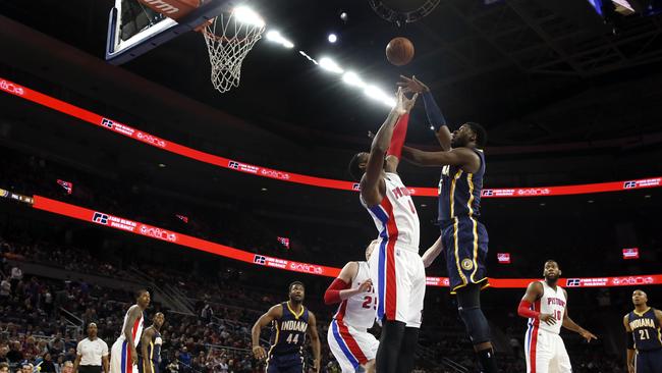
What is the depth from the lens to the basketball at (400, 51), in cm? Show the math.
Opposite edges: (399, 36), (399, 66)
Physical span parallel to the image plane ≈ 29.0 cm
Span in the image = 66 − 36 = 30 px
Focal length ≈ 620 px
Distance = focal length × physical span / span in the image = 620 × 29.0 / 30 = 599.3 cm
